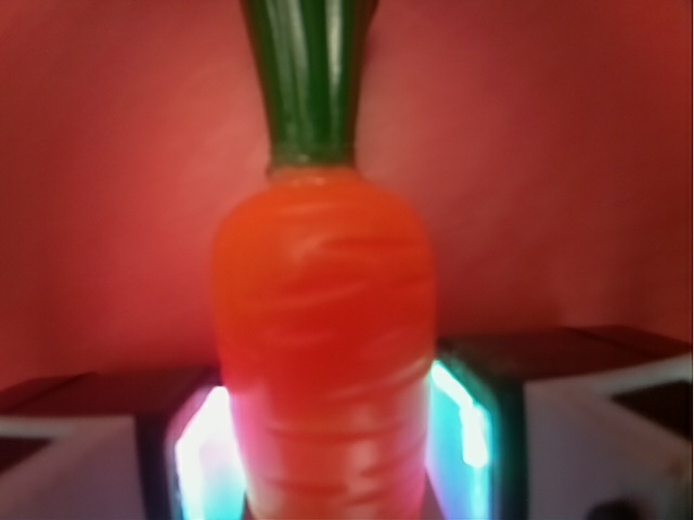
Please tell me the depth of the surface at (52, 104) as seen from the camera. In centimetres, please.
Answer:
Around 7.5 centimetres
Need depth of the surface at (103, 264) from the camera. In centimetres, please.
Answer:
Around 7.9 centimetres
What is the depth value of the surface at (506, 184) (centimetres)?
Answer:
Around 7.7 centimetres
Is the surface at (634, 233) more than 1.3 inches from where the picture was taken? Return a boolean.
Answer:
True
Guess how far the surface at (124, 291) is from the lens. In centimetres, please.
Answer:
Around 7.9 centimetres
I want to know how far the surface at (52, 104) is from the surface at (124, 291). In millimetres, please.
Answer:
Around 46 millimetres
